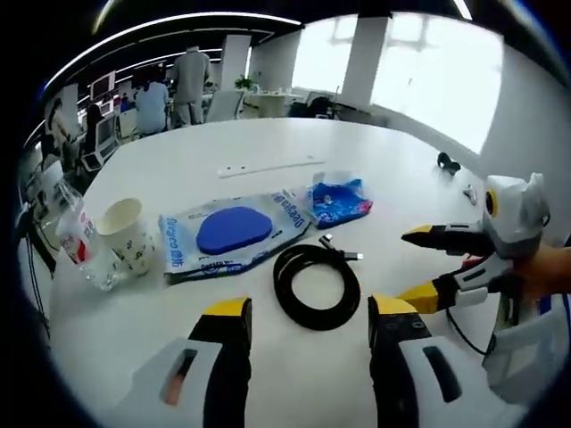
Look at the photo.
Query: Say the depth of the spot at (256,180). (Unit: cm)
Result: 38.4
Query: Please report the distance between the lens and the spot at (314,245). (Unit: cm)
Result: 25.0
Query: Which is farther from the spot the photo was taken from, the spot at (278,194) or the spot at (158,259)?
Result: spot at (278,194)
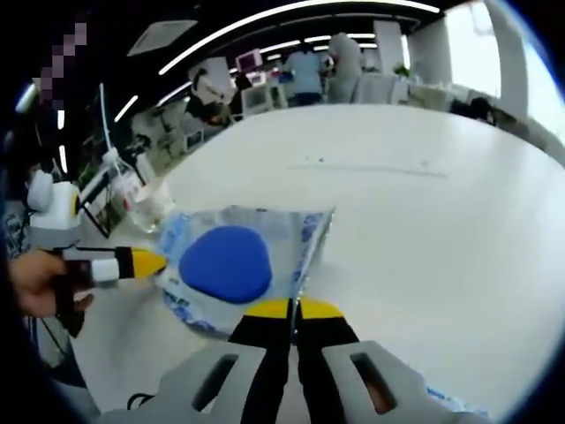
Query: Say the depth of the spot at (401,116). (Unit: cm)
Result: 49.8
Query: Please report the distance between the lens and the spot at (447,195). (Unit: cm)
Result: 20.4
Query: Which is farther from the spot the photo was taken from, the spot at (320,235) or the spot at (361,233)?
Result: spot at (361,233)
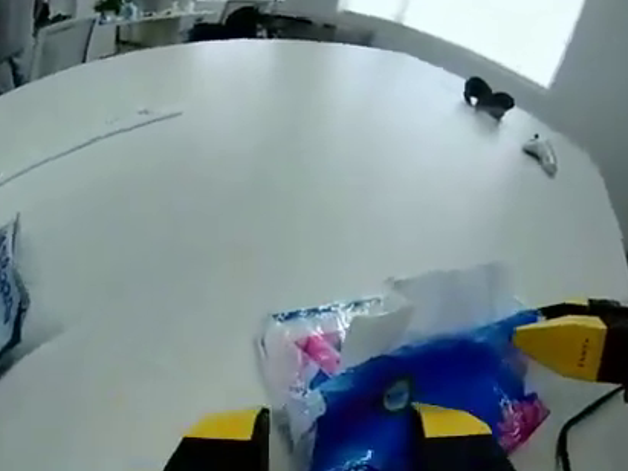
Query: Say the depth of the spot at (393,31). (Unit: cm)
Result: 209.1
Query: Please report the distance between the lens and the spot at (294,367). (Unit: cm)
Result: 13.2
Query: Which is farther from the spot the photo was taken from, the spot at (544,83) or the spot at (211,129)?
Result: spot at (544,83)
